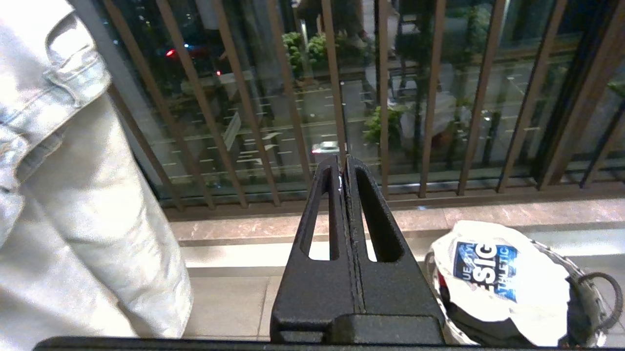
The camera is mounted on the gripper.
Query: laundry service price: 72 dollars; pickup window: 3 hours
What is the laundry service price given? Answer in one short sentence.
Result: The laundry service price is 72 dollars.
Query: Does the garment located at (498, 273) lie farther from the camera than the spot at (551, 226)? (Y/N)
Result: N
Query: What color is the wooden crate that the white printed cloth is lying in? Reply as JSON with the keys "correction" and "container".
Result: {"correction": "The white printed cloth is not in a wooden crate.", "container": "a round basket"}
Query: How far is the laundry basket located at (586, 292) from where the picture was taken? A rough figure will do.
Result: 29 inches
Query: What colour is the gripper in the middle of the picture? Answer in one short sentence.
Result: The gripper is black.
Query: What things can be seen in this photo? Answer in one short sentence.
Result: There is a black gripper, light denim clothing, a basket with clothes in it, and a window with bars over a street.
